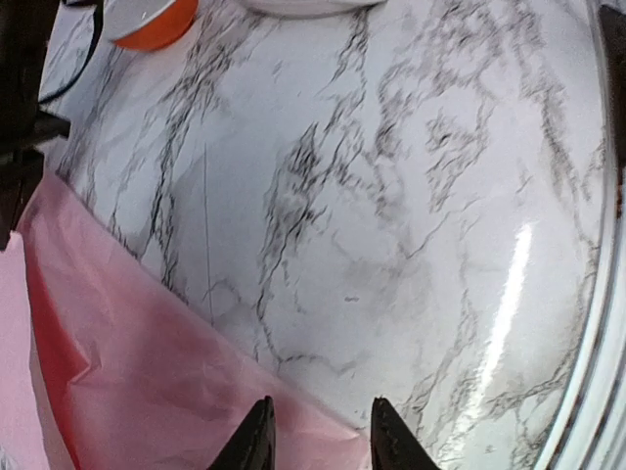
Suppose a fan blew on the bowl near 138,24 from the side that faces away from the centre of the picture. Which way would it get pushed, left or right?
right
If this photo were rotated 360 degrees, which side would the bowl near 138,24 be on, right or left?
left
